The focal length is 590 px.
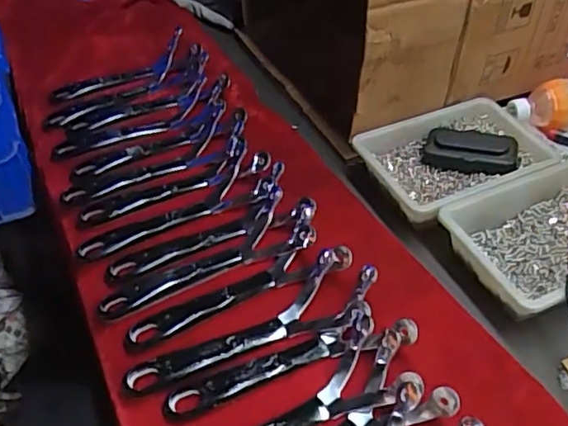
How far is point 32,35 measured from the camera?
1.04 metres

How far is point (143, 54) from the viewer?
3.137 feet

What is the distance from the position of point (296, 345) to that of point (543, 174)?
0.34 m

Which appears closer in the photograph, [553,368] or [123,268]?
[553,368]

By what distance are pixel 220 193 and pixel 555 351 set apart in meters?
0.39

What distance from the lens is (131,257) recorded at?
61.7 cm

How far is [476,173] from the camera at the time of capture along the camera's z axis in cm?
67.8

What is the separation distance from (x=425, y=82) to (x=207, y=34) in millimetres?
439

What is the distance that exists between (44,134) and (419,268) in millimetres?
528

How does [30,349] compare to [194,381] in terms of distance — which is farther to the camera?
[30,349]

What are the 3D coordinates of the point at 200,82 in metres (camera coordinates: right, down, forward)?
(-0.114, -0.178, 0.808)

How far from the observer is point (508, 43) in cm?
70.9

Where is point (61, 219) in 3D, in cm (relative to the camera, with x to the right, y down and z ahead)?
(-25.4, 0.7, 68.3)

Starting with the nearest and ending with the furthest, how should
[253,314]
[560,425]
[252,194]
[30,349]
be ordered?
[560,425] < [253,314] < [252,194] < [30,349]

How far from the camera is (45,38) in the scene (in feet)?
3.39

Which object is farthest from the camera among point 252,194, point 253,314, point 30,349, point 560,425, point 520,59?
point 30,349

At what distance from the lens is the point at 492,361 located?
1.734 ft

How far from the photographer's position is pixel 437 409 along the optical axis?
46.9cm

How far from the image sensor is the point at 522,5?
68.1 cm

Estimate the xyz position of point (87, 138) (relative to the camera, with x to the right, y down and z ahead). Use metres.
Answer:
(-0.257, -0.098, 0.782)

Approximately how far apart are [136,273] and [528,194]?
429 mm

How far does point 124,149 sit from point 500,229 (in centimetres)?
46.9

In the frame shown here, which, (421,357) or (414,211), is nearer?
(421,357)
